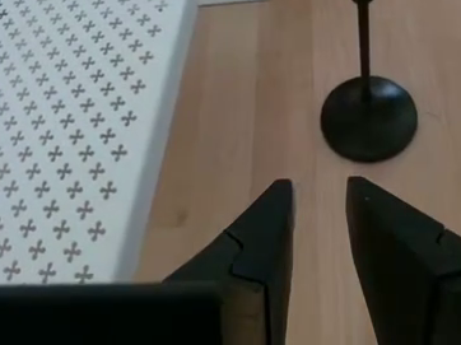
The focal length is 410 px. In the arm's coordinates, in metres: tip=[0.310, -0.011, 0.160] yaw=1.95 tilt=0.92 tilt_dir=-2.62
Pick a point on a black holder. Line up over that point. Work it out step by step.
Black holder: at (367, 38)
Where the gripper would land: (348, 296)
Gap right in the picture: about 0.026 m
Gap up in the picture: about 0.110 m
Picture right, in the arm's axes = (cos(yaw), sin(yaw)) = (cos(1.95), sin(1.95)) = (-0.370, 0.929)
Picture up, in the arm's axes = (-sin(yaw), cos(yaw)) = (-0.929, -0.370)
Move = gap right * picture right + gap up * picture up = 0.026 * (-0.370, 0.929) + 0.110 * (-0.929, -0.370) = (-0.112, -0.017) m
Goal = tip + move = (0.310, -0.011) + (-0.112, -0.017) = (0.198, -0.028) m
Distance to move = sqrt((-0.112)^2 + (-0.017)^2) = 0.113 m
Lined up before the move (within 0.02 m)? 0.113 >= 0.02, so no
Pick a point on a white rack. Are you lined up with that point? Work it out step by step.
White rack: at (32, 78)
Where the gripper would land: (348, 296)
Gap right in the picture: about -0.141 m
Gap up in the picture: about 0.084 m
Picture right, in the arm's axes = (cos(yaw), sin(yaw)) = (cos(1.95), sin(1.95)) = (-0.370, 0.929)
Picture up, in the arm's axes = (-sin(yaw), cos(yaw)) = (-0.929, -0.370)
Move = gap right * picture right + gap up * picture up = -0.141 * (-0.370, 0.929) + 0.084 * (-0.929, -0.370) = (-0.026, -0.162) m
Goal = tip + move = (0.310, -0.011) + (-0.026, -0.162) = (0.284, -0.173) m
Distance to move = sqrt((-0.026)^2 + (-0.162)^2) = 0.164 m
Lined up (within 0.02 m)? 0.164 >= 0.02, so no
